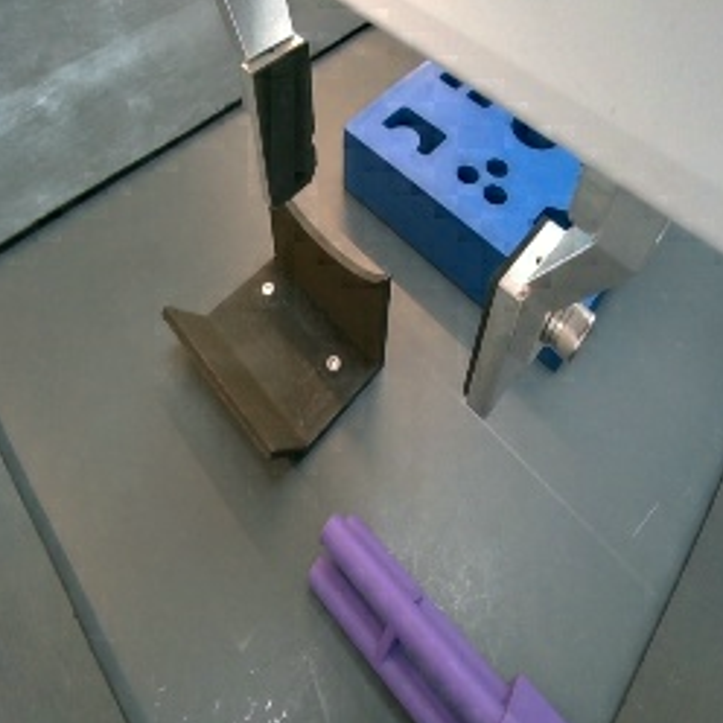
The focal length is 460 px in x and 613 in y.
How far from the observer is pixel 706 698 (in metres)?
0.225

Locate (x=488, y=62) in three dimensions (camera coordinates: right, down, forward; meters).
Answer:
(0.021, -0.038, 0.077)

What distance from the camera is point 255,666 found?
0.253 meters

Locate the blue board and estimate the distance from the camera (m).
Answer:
[459,176], 0.377 m

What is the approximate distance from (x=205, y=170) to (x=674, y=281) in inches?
17.04

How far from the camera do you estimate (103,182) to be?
0.419 meters

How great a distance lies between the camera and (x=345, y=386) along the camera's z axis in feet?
1.073

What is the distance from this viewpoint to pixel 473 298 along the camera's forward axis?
1.227 ft

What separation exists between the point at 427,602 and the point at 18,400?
301 mm

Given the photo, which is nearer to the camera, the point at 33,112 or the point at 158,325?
the point at 158,325

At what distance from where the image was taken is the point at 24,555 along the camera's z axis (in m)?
0.259

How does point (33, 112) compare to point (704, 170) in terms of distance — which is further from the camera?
point (33, 112)

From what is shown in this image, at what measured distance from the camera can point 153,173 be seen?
434mm

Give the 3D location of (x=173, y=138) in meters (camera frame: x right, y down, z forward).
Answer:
(-0.187, -0.167, 0.447)

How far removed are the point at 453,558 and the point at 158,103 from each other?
0.412 metres

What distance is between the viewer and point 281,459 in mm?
308

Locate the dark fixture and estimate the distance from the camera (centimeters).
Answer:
[287, 351], 33.9 centimeters

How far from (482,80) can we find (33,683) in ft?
0.910

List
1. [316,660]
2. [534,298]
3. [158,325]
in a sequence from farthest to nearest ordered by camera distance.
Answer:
1. [158,325]
2. [316,660]
3. [534,298]
